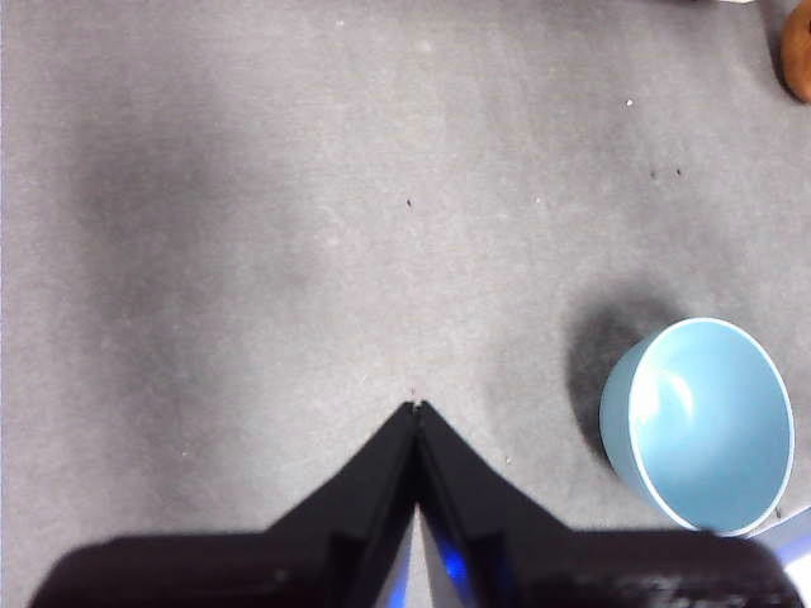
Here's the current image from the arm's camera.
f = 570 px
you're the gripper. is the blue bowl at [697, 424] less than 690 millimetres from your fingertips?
Yes
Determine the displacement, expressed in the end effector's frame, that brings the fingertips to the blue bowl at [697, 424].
178 millimetres to the right, 129 millimetres down, 211 millimetres forward
